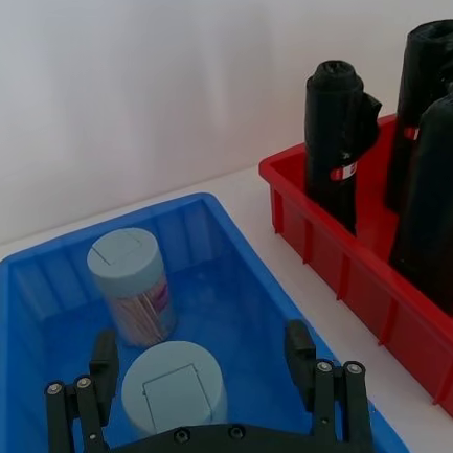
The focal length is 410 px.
Query: Tell me which of the pale blue-grey lid at (x=125, y=262) and the blue box sits nearer to the lens.
Result: pale blue-grey lid
Query: Would you say the pale blue-grey lid at (x=125, y=262) is wider than 2 cm? True or false?
Result: True.
